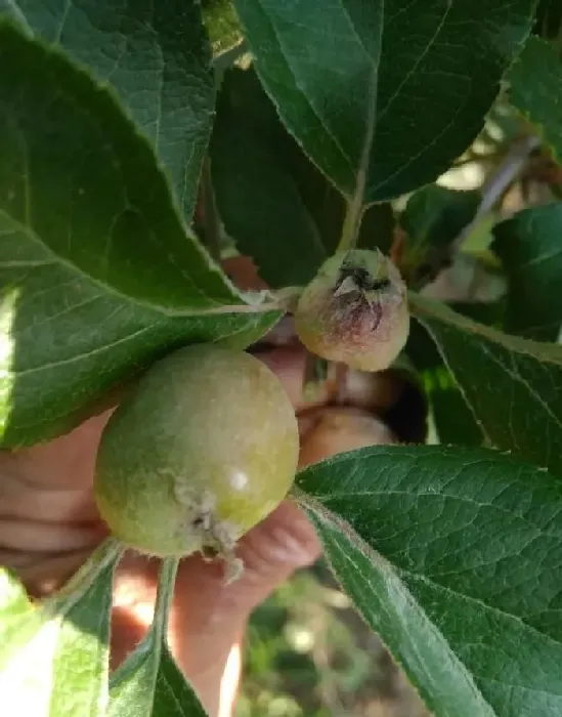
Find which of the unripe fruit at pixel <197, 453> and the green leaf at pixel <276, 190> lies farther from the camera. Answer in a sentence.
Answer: In this photo, of the unripe fruit at pixel <197, 453> and the green leaf at pixel <276, 190>, the more distant one is the green leaf.
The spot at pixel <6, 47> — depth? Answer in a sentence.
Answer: Measured from the camera, the spot at pixel <6, 47> is 166 mm away.
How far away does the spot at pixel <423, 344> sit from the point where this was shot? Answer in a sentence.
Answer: Looking through the camera, the spot at pixel <423, 344> is about 264 mm away.
